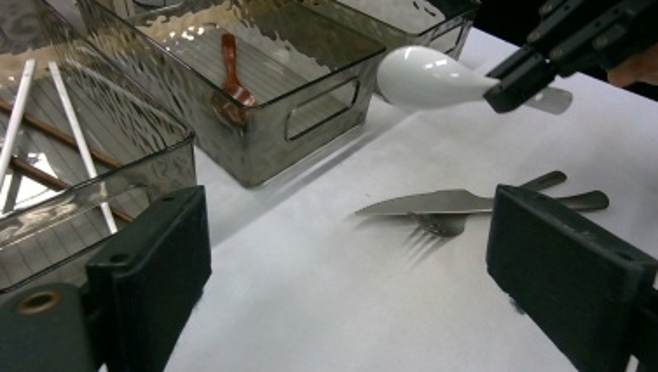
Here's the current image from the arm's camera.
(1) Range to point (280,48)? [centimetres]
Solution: roughly 41.2 cm
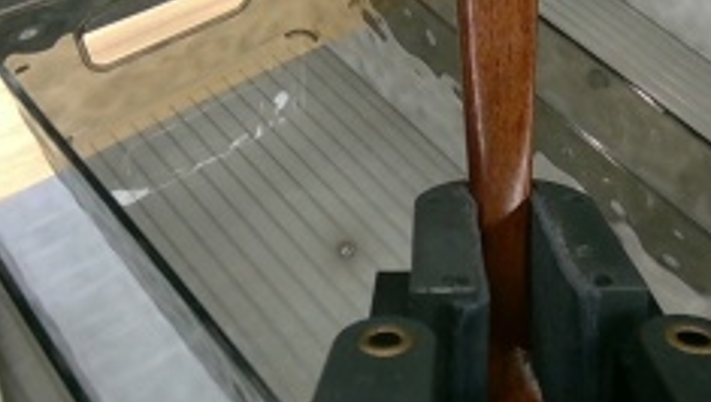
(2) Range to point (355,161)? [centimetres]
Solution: roughly 32.5 cm
